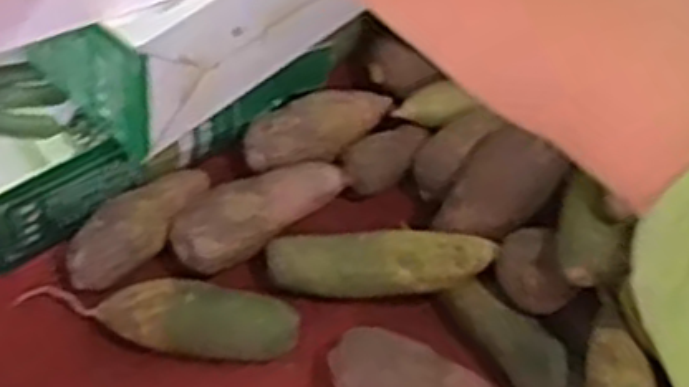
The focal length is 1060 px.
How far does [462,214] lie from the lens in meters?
1.000

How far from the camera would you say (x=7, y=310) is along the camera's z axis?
0.958 meters

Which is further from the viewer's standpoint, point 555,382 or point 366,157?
point 366,157

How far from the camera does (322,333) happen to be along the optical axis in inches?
38.45

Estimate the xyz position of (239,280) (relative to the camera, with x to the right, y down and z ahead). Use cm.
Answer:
(-9.7, 7.9, 97.6)

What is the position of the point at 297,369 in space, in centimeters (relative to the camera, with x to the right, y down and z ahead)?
(-4.2, 15.6, 95.3)

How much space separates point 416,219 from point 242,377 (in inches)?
9.14

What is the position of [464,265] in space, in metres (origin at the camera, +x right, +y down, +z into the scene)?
(0.105, 0.062, 0.937)

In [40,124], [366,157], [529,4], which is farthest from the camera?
[366,157]

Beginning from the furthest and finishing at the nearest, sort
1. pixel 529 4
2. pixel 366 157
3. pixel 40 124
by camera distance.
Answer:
pixel 366 157, pixel 40 124, pixel 529 4

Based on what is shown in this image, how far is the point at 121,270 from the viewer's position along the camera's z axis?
37.59 inches

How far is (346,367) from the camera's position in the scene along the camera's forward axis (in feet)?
3.044

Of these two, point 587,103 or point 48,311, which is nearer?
point 587,103

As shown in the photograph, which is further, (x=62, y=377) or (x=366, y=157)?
(x=366, y=157)

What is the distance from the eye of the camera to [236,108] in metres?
1.006

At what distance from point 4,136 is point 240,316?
0.253 m

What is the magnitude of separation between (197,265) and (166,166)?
99 millimetres

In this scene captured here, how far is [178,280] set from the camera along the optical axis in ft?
3.129

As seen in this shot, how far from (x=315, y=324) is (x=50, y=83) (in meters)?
0.327

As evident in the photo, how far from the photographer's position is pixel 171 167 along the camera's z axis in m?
0.992

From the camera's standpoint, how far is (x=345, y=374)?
36.58 inches

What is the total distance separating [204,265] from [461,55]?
0.687 m

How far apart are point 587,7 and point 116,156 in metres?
0.683
